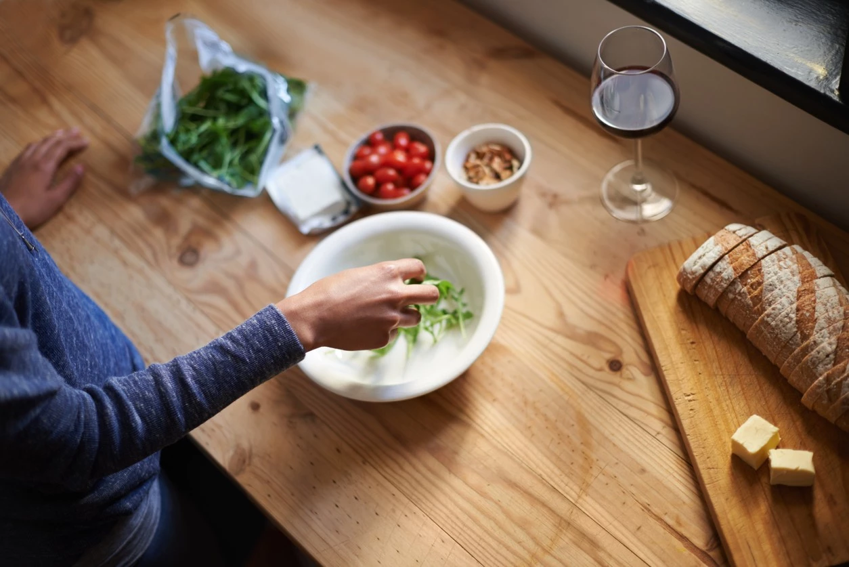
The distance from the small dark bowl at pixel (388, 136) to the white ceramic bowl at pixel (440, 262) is 19 centimetres.
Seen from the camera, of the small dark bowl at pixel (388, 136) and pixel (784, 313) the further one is the small dark bowl at pixel (388, 136).
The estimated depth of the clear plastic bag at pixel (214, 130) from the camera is 145 centimetres.
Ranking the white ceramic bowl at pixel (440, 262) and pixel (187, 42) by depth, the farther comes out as pixel (187, 42).
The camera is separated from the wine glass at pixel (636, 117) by 116 centimetres.
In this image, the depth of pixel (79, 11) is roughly 165 centimetres.
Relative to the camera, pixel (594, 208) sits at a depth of 133 centimetres.
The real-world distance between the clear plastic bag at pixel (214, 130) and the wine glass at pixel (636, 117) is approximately 57 centimetres.
